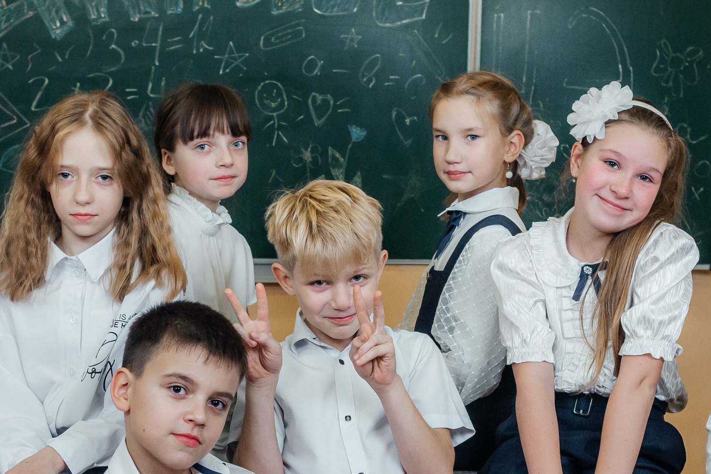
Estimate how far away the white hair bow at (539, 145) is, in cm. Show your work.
Edge pixels: (548, 124), (524, 179)
Actual size ≈ 10.8 cm
Apparent size = √((548 − 524)² + (179 − 124)²) = 60 px
Focal length ≈ 1310 px
Distance = focal length × actual size ÷ apparent size = 1310 × 10.8 ÷ 60 = 235.8 cm
